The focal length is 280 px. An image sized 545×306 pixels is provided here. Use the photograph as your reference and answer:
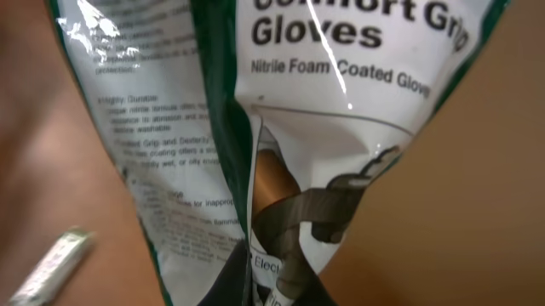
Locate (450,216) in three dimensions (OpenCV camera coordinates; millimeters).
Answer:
(311, 110, 470)

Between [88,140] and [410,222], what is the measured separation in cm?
60.4

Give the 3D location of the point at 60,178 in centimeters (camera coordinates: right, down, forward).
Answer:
(-33.7, 4.3, 44.1)

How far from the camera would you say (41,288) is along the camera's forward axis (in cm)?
35.1

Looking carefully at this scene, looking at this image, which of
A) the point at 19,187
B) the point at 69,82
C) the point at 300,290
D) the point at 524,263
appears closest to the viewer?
the point at 300,290

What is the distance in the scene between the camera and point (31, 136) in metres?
0.452

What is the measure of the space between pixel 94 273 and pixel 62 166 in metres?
0.184

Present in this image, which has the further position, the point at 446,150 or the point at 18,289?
the point at 446,150

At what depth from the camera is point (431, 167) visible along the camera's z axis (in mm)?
458

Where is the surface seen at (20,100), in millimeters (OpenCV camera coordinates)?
(-431, -89, 471)

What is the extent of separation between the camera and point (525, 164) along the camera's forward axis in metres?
0.406

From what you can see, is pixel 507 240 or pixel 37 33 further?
pixel 37 33

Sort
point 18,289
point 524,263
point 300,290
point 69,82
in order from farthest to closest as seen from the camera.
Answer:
point 69,82
point 524,263
point 18,289
point 300,290

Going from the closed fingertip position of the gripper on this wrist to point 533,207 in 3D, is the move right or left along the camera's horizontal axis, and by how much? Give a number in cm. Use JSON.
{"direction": "right", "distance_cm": 39.3}

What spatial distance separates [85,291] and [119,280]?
0.043 meters

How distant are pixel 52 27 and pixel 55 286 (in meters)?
0.523

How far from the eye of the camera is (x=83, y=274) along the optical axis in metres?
0.392

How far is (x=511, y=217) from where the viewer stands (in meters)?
0.424

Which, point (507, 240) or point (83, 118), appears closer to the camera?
point (507, 240)

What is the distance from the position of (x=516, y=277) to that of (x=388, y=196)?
23.2 cm

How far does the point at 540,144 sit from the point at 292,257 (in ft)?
1.681

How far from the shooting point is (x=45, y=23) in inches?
22.65

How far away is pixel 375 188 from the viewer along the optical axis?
0.520 meters

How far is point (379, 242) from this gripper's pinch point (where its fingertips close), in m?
0.499

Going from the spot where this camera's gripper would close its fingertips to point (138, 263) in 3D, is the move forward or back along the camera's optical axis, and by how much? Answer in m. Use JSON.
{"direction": "forward", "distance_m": 0.338}

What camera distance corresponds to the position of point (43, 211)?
16.02 inches

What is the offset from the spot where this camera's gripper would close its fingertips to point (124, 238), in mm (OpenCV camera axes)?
(-234, 104, 347)
